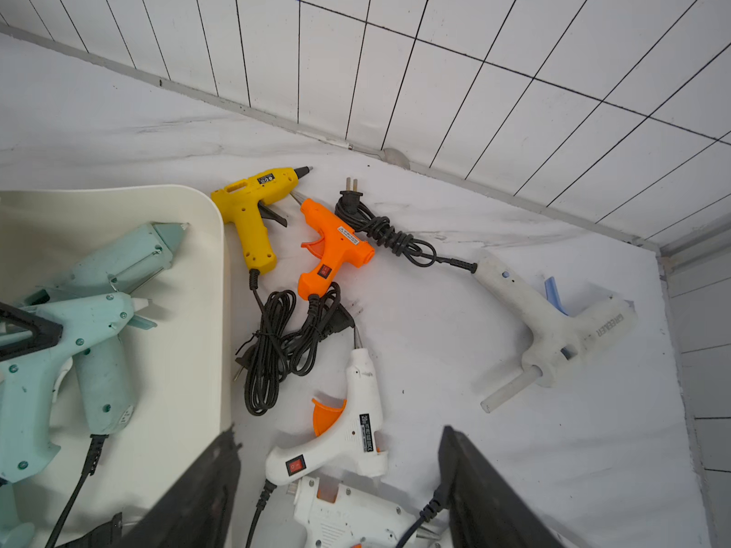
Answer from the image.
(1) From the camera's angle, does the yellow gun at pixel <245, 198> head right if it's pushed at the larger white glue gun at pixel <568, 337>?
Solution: Yes.
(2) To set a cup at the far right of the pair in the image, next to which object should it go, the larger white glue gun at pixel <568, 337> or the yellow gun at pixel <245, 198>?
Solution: The larger white glue gun.
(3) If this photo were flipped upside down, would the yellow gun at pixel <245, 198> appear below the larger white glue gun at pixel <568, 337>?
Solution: Yes.
